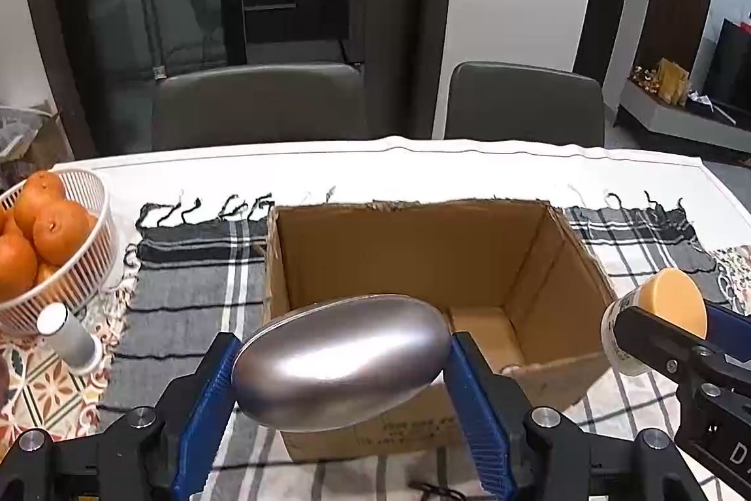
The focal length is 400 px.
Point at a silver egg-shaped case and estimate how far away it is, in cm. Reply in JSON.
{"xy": [340, 362], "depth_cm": 9.7}
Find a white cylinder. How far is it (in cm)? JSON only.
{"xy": [70, 336], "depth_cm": 31.1}
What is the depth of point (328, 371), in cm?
9.6
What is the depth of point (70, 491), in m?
0.058
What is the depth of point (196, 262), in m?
0.449
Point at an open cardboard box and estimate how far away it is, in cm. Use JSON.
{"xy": [530, 251], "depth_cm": 33.5}
